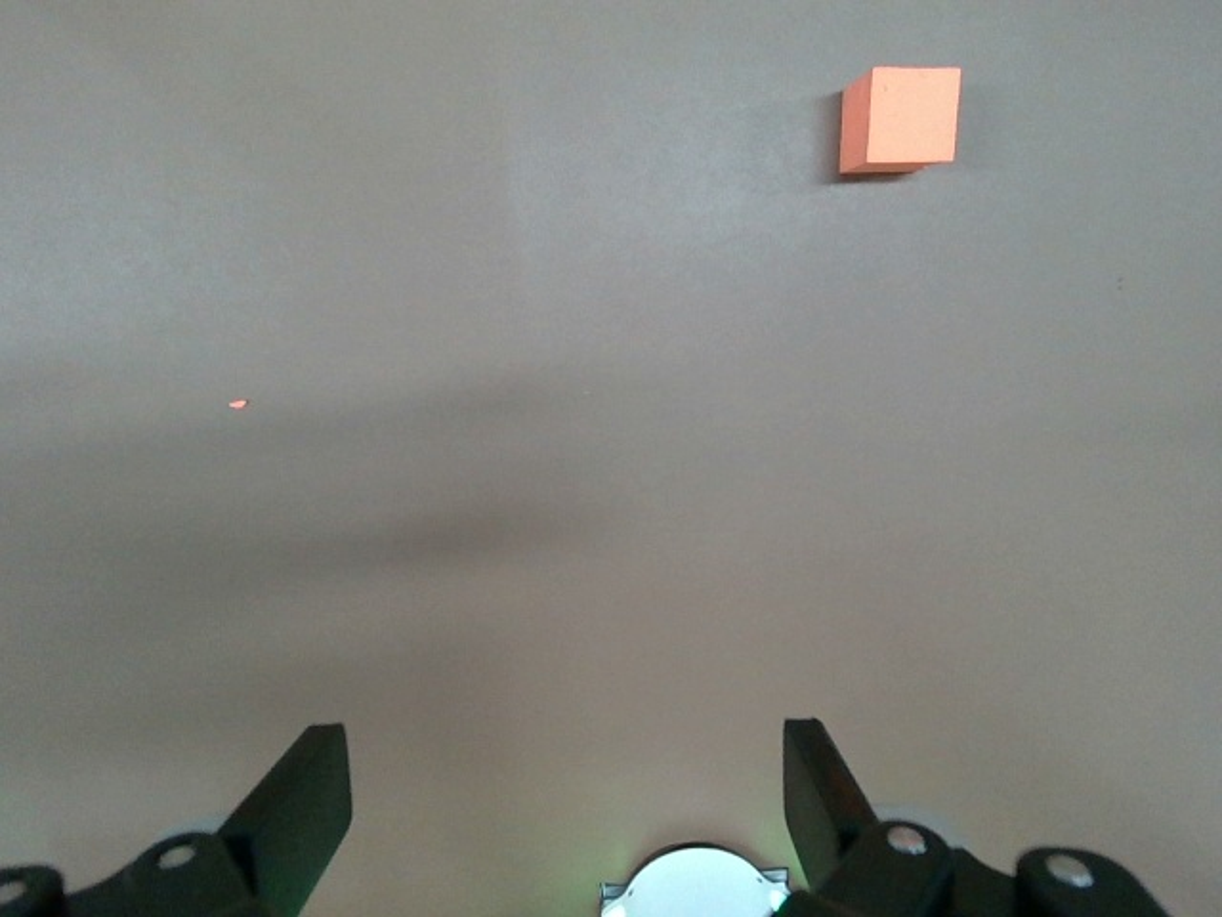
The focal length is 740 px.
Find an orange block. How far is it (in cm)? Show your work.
Location: (902, 119)
Endpoints: (841, 122), (957, 122)
Span in pixels = 957 - 841 = 116 px
Physical span ≈ 8.0 cm
Distance = focal length × physical span / span in pixels = 740 × 8.0 / 116 = 51.0 cm
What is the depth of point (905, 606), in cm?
65.0
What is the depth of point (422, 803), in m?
0.696
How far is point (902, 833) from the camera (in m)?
0.104
